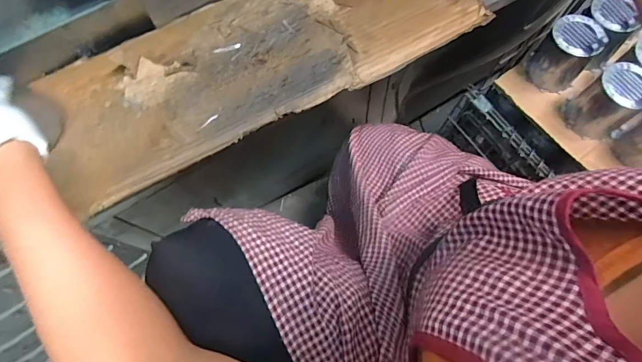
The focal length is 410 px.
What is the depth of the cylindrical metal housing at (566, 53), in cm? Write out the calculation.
Opposite edges: (594, 20), (533, 84)
Actual size ≈ 16.0 cm
Apparent size = sqrt((594 - 533)^2 + (84 - 20)^2) = 88 px
Distance from the camera = focal length * actual size / apparent size = 410 * 16.0 / 88 = 74.5 cm
